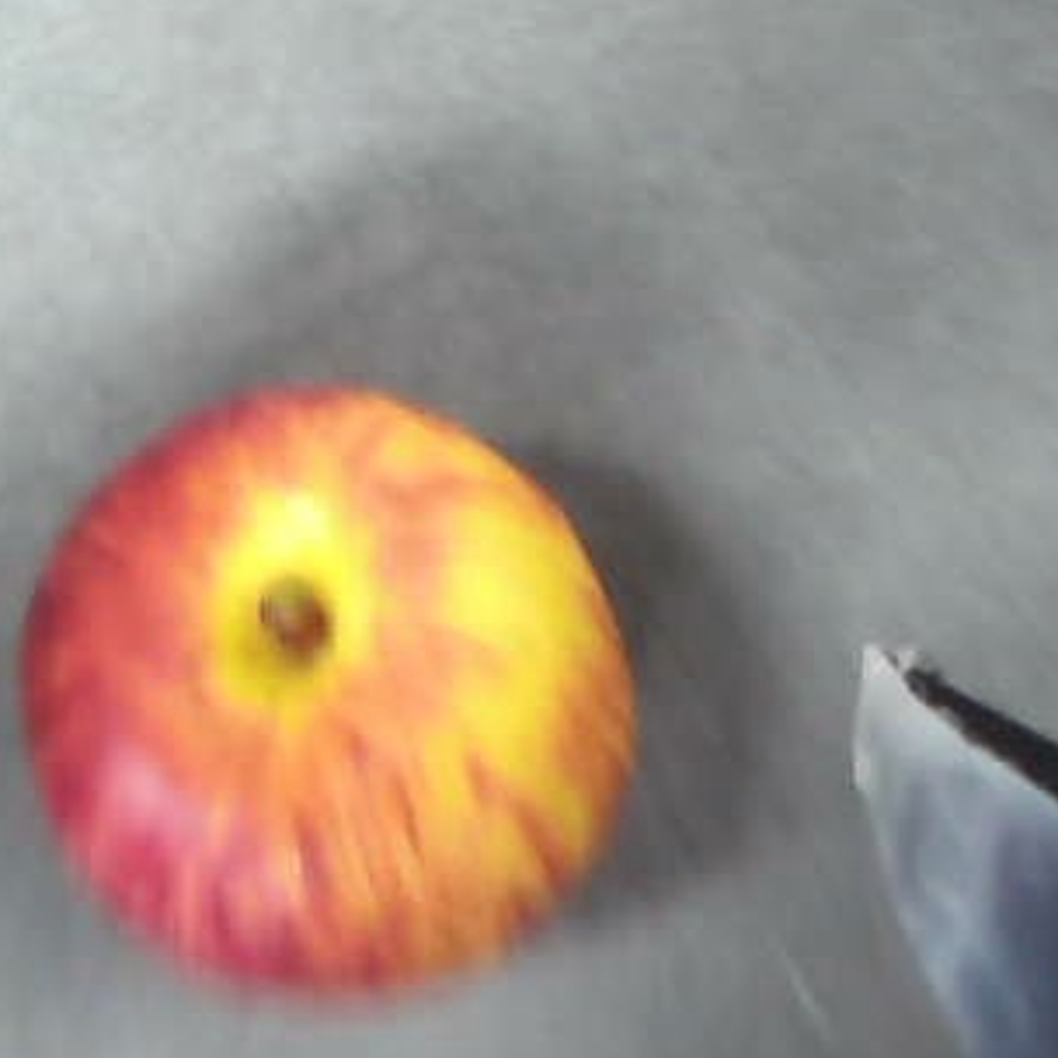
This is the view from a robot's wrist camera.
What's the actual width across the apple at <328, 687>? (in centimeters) Around 7.0cm.
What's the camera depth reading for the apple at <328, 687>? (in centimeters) Around 17.4cm.
